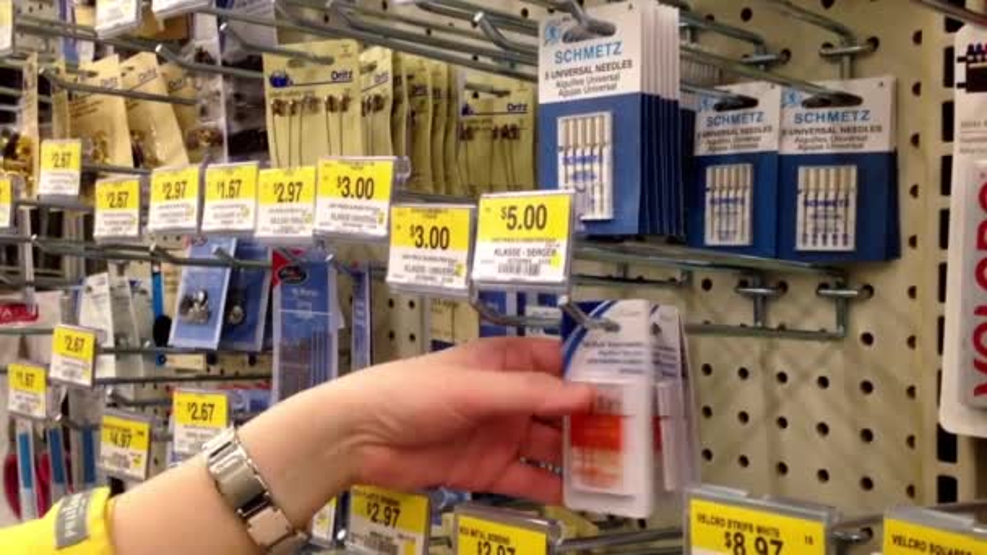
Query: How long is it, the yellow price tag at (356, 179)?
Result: From one end to the other, the yellow price tag at (356, 179) is roughly 4.3cm.
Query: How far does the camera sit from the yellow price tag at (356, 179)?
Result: The yellow price tag at (356, 179) has a depth from the camera of 99.2cm.
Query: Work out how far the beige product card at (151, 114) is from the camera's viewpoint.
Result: The beige product card at (151, 114) sits 140.3cm from the camera.
